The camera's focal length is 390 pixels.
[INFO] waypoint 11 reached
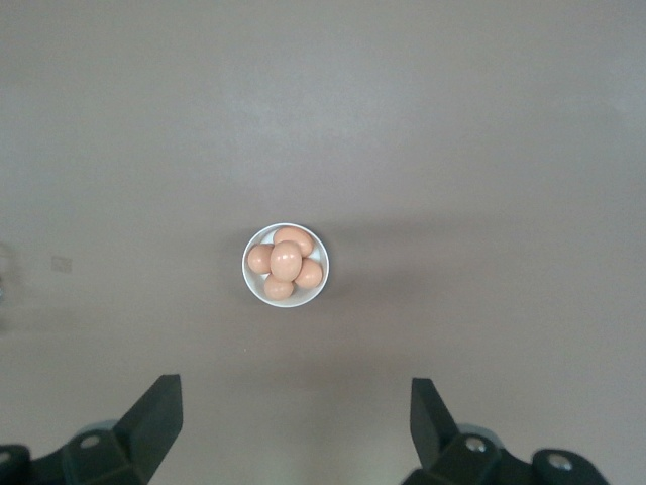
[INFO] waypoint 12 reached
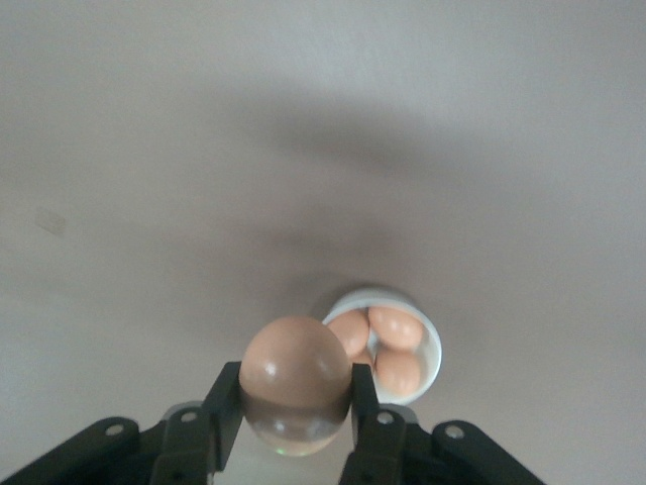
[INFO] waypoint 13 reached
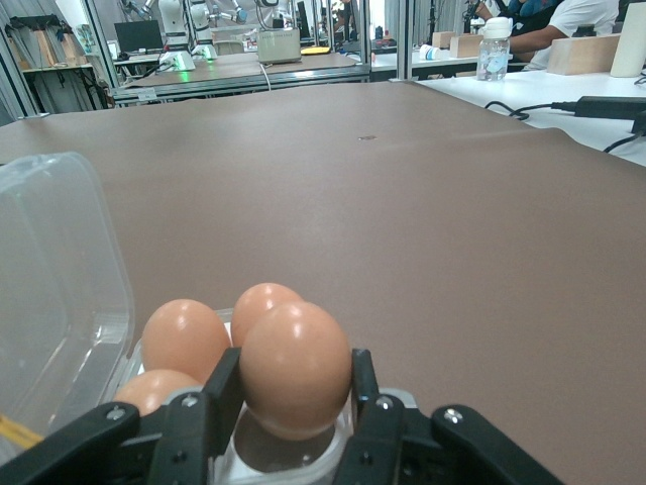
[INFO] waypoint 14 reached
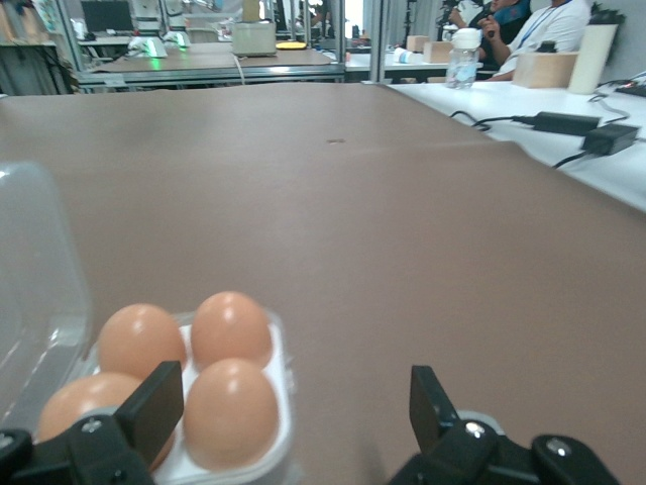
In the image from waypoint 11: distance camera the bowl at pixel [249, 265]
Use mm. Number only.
532
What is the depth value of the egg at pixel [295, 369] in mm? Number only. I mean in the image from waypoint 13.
129
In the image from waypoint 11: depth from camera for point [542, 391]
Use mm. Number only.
631
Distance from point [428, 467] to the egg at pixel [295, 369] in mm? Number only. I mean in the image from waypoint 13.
49
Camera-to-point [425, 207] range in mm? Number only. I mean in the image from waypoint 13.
409
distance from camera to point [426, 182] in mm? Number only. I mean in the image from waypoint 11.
565
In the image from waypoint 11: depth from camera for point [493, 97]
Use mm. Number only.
543
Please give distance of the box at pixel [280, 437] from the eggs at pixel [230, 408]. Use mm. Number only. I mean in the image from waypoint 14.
30
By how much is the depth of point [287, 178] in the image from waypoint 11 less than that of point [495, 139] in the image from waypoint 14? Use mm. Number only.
130
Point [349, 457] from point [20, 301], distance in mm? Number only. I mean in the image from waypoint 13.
119
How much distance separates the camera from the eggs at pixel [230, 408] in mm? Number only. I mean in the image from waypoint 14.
147
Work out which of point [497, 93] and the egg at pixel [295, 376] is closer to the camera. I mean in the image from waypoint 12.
egg at pixel [295, 376]
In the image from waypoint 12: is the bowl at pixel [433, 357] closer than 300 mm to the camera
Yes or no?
no
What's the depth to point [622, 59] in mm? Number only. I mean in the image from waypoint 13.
1081
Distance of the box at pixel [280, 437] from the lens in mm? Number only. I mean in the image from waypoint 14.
163
